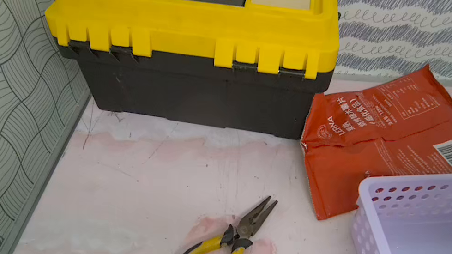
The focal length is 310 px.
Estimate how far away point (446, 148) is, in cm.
43.9
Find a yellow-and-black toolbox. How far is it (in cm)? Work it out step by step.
Location: (200, 37)
Opposite edges: (46, 11), (336, 56)
Size in the image = √((336 - 46)² + (56 - 11)²) = 293 px
Physical size ≈ 34.8 cm
Depth = focal length × physical size / size in the image = 310 × 34.8 / 293 = 36.8 cm
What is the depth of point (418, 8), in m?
0.50
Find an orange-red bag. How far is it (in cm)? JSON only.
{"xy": [387, 130], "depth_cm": 46.6}
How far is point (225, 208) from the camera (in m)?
0.40
